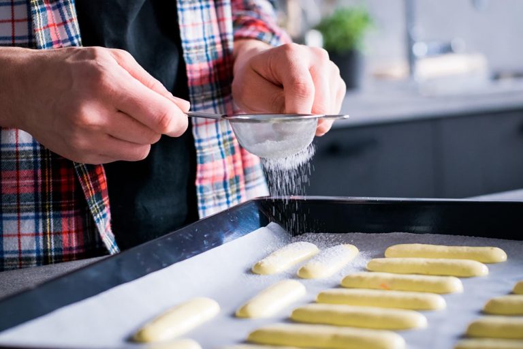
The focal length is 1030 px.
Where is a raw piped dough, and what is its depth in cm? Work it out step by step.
Position in the image: (360, 317)
Edge pixels: (292, 313), (425, 321)
Apparent size = sqrt((425 - 292)^2 + (321 - 313)^2) = 133 px
Real size: about 9.0 cm
Depth = focal length * real size / apparent size = 1030 * 9.0 / 133 = 69.7 cm
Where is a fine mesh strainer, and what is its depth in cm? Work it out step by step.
Position in the image: (272, 131)
Edge pixels: (187, 114), (346, 117)
Apparent size = sqrt((346 - 187)^2 + (117 - 114)^2) = 159 px
Real size: about 12.5 cm
Depth = focal length * real size / apparent size = 1030 * 12.5 / 159 = 81.0 cm
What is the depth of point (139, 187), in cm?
91.3
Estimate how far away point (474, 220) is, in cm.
80.9
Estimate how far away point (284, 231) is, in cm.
85.8
